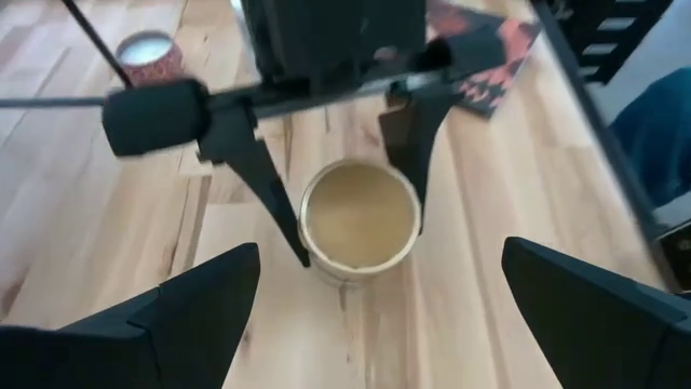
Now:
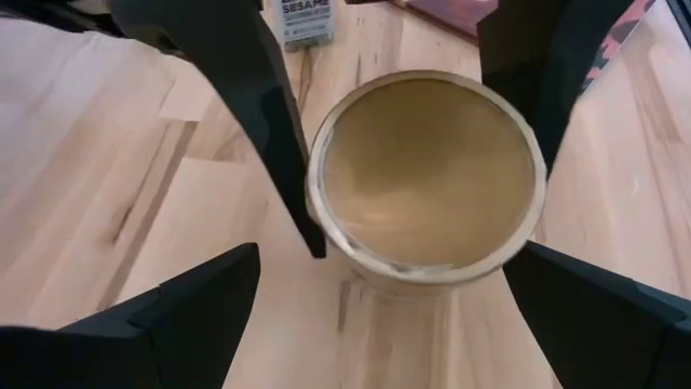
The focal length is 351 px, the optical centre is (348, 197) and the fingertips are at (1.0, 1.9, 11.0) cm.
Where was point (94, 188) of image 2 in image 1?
[144, 234]
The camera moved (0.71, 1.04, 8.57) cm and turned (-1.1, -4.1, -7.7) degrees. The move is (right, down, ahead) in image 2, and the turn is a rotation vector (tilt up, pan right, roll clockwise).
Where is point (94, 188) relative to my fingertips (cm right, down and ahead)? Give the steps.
Same point in image 1: (144, 234)
Lens distortion: small
Corrected for the turn = (144, 234) rotated by (1.1, 4.1, 7.7) degrees = (174, 201)
Disparity in x = 174 - 94 = 80 px
Pixels from centre = 174 - 348 = -174 px
Depth = (focal length × move right - pixels from centre × move ahead) / disparity = (351 × 0.71 - (-174) × 8.57) / 80 = (249.21 - (-1491.18)) / 80 = 1740.39 / 80 = 21.8 cm
Right of the camera ≈ -16.0 cm
Down from the camera ≈ -0.6 cm
From the fingertips = (right, down, depth) - fingertips = (-16.0, -0.6, 21.8) - (1.0, 1.9, 11.0) = (-17.0, -2.5, 10.8) cm
Is that point where the fingertips would close? no
